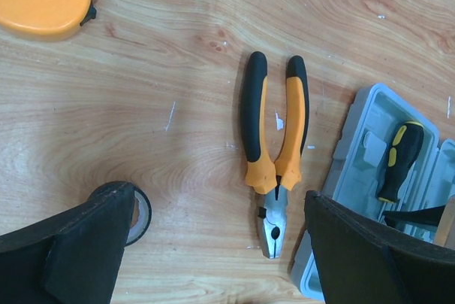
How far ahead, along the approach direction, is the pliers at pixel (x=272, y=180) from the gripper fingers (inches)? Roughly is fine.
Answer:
2 in from the fingertips.
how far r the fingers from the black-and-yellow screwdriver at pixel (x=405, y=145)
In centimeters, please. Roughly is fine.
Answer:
approx 23 cm
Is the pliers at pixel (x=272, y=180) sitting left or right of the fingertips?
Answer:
Confirmed: right.
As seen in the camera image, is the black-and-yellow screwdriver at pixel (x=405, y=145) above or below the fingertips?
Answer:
In the camera image, the black-and-yellow screwdriver at pixel (x=405, y=145) is above the fingertips.
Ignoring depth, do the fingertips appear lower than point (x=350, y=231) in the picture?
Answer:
No.
